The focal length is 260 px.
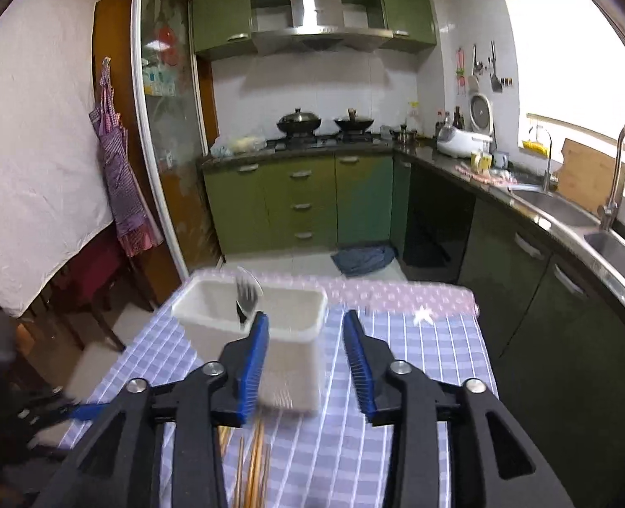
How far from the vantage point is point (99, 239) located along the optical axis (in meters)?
1.02

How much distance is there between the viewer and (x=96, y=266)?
1.00m

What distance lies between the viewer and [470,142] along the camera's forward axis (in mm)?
1123

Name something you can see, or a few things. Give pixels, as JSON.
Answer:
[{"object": "steel hood", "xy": [313, 21]}]

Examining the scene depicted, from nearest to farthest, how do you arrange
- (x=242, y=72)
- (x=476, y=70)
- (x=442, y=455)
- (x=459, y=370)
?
(x=442, y=455) < (x=459, y=370) < (x=476, y=70) < (x=242, y=72)

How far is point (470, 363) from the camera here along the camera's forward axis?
303mm

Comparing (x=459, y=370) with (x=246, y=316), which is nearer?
(x=246, y=316)

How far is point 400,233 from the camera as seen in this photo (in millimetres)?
1687

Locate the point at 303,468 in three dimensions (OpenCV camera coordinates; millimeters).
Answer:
(-7, 233, 209)

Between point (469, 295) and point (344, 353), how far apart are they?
0.29 meters

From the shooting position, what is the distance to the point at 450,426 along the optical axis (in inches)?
2.41

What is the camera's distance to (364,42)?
4.548 ft

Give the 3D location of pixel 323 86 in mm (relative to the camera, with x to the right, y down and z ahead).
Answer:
(103, -1355, 1778)

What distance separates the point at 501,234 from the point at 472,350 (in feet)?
1.84

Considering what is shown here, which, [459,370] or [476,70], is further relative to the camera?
[476,70]

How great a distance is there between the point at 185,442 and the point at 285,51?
2253mm

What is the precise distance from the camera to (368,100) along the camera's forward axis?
185.0 centimetres

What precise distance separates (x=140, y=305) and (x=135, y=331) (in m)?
0.27
